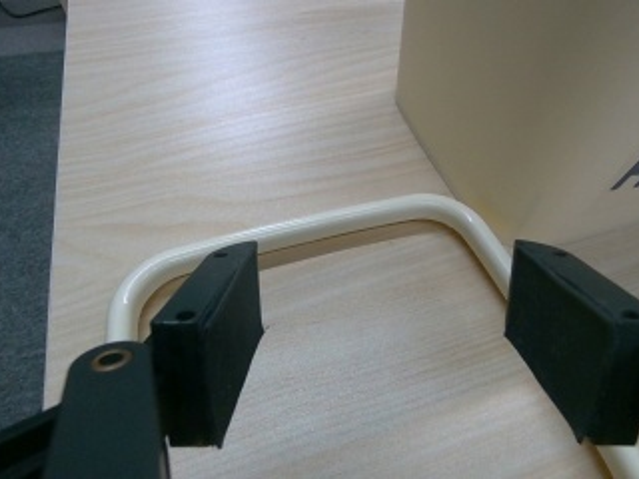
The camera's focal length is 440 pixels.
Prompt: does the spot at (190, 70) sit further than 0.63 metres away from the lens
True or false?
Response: False.

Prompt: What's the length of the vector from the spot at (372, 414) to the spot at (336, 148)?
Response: 0.141 metres.

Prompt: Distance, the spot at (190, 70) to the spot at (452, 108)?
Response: 0.173 metres.

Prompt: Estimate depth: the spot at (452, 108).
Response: 0.198 metres.

